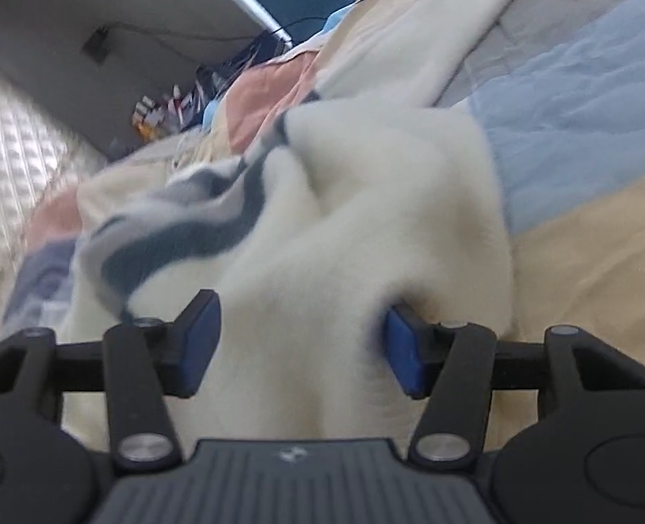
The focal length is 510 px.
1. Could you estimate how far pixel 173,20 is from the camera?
140.5 cm
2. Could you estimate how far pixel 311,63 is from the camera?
71.3 cm
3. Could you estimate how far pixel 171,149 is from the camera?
92.3 cm
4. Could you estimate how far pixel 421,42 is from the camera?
47.4 cm
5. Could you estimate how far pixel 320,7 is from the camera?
134.1 cm
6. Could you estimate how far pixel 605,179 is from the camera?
25.5 cm
